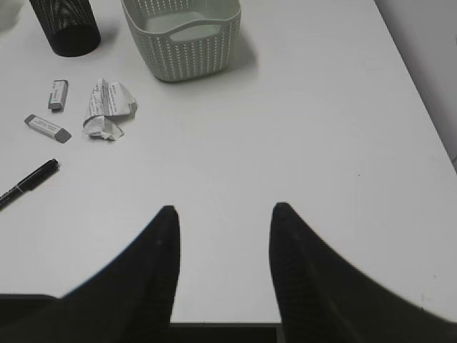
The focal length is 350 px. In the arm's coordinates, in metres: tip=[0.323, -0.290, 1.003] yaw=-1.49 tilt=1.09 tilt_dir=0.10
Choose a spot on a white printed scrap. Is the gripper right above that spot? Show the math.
White printed scrap: at (111, 101)
Spot straight below the gripper: below the image
Gap right in the image ≈ -0.149 m
Gap up in the image ≈ 0.281 m
Image right, in the arm's axes = (cos(yaw), sin(yaw)) = (cos(-1.49), sin(-1.49)) = (0.081, -0.997)
Image up, in the arm's axes = (-sin(yaw), cos(yaw)) = (0.997, 0.081)
Move = gap right × image right + gap up × image up = -0.149 × (0.081, -0.997) + 0.281 × (0.997, 0.081) = (0.268, 0.171) m
Target = tip + move = (0.323, -0.290) + (0.268, 0.171) = (0.591, -0.119) m
Distance to move = √(0.268² + 0.171²) = 0.318 m
Lined up (within 0.02 m)? 0.318 ≥ 0.02, so no
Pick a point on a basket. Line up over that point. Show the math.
Basket: at (184, 37)
Spot straight below the gripper: below the image
Gap right in the image ≈ -0.057 m
Gap up in the image ≈ 0.374 m
Image right, in the arm's axes = (cos(yaw), sin(yaw)) = (cos(-1.49), sin(-1.49)) = (0.081, -0.997)
Image up, in the arm's axes = (-sin(yaw), cos(yaw)) = (0.997, 0.081)
Move = gap right × image right + gap up × image up = -0.057 × (0.081, -0.997) + 0.374 × (0.997, 0.081) = (0.368, 0.087) m
Target = tip + move = (0.323, -0.290) + (0.368, 0.087) = (0.691, -0.203) m
Distance to move = √(0.368² + 0.087²) = 0.378 m
Lined up before the move (within 0.02 m)? 0.378 ≥ 0.02, so no
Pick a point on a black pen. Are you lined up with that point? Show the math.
Black pen: at (29, 184)
Spot straight below the gripper: below the image
Gap right in the image ≈ -0.225 m
Gap up in the image ≈ 0.171 m
Image right, in the arm's axes = (cos(yaw), sin(yaw)) = (cos(-1.49), sin(-1.49)) = (0.081, -0.997)
Image up, in the arm's axes = (-sin(yaw), cos(yaw)) = (0.997, 0.081)
Move = gap right × image right + gap up × image up = -0.225 × (0.081, -0.997) + 0.171 × (0.997, 0.081) = (0.152, 0.238) m
Target = tip + move = (0.323, -0.290) + (0.152, 0.238) = (0.475, -0.052) m
Distance to move = √(0.152² + 0.238²) = 0.282 m
Lined up (within 0.02 m)? 0.282 ≥ 0.02, so no
